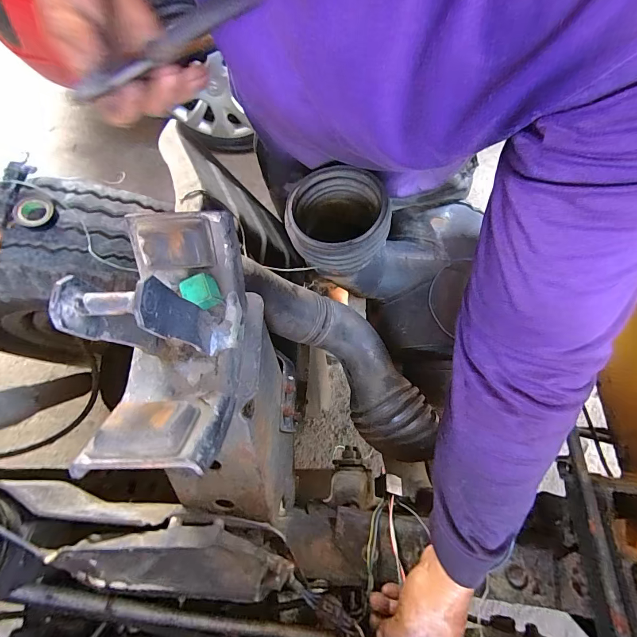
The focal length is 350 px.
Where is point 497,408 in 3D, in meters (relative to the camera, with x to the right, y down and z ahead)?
(0.150, 0.074, 0.291)

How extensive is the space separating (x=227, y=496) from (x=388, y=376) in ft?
0.85

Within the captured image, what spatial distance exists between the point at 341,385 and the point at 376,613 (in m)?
0.73

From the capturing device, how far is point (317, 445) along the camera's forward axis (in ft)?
3.64

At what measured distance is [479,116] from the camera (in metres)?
0.20

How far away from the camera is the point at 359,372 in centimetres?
51.9

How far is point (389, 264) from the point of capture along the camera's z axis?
1.823 feet

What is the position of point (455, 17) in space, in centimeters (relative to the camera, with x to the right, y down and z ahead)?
(6.9, -15.1, 16.5)

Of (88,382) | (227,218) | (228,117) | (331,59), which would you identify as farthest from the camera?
(228,117)

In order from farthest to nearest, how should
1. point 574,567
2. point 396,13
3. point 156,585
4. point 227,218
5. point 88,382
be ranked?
point 88,382, point 574,567, point 156,585, point 227,218, point 396,13

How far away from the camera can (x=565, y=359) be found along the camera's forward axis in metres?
0.24

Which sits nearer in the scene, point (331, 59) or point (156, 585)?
point (331, 59)

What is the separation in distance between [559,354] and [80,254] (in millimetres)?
620

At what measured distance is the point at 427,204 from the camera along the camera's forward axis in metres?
0.60

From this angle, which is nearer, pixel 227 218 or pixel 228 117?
pixel 227 218

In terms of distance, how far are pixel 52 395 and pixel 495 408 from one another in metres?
0.78

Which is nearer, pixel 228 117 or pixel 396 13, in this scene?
pixel 396 13

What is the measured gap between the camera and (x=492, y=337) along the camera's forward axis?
10.39 inches

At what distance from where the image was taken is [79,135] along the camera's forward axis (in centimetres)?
147.1

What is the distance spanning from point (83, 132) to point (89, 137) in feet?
0.12

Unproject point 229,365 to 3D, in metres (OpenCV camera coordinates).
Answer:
(-0.079, 0.041, 0.325)

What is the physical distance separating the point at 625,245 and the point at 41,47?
1640 mm

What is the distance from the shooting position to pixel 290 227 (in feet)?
1.46
